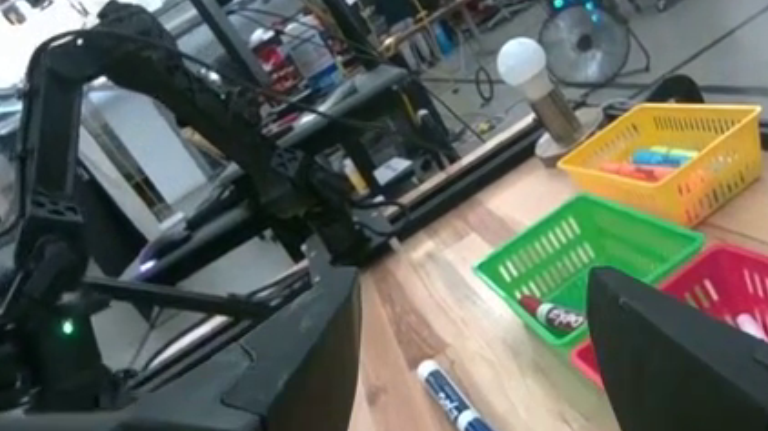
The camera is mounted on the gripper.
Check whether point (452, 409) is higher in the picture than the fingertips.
No.
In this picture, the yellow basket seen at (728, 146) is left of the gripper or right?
For the yellow basket seen at (728, 146), it's right.
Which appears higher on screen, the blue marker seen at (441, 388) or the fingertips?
In the photo, the fingertips appear higher than the blue marker seen at (441, 388).
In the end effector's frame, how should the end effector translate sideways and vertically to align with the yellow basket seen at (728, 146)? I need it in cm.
The in-plane displacement from the gripper axis to the yellow basket seen at (728, 146) amounts to 22.6 cm to the right and 7.4 cm down.
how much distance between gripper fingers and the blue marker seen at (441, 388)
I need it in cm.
Around 34.3 cm to the blue marker seen at (441, 388).
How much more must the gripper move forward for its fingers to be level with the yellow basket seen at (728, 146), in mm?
Roughly 333 mm.
